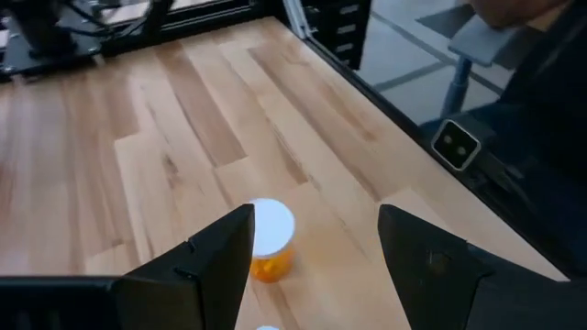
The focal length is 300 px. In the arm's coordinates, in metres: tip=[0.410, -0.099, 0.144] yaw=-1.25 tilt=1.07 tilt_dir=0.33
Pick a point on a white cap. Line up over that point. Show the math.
White cap: pixel (273, 215)
Spot straight below the gripper: (315, 326)
Error right in the picture ~ -0.029 m
Error up in the picture ~ 0.058 m
Picture right, in the arm's axes = (cos(yaw), sin(yaw)) = (cos(-1.25), sin(-1.25)) = (0.315, -0.949)
Picture up, in the arm's axes = (-sin(yaw), cos(yaw)) = (0.949, 0.315)
Move = error right * picture right + error up * picture up = -0.029 * (0.315, -0.949) + 0.058 * (0.949, 0.315) = (0.046, 0.046) m
Target = tip + move = (0.410, -0.099) + (0.046, 0.046) = (0.456, -0.053) m
Distance to move = sqrt(0.046**2 + 0.046**2) = 0.065 m
Lined up to begin with (within 0.02 m)? 0.065 >= 0.02, so no
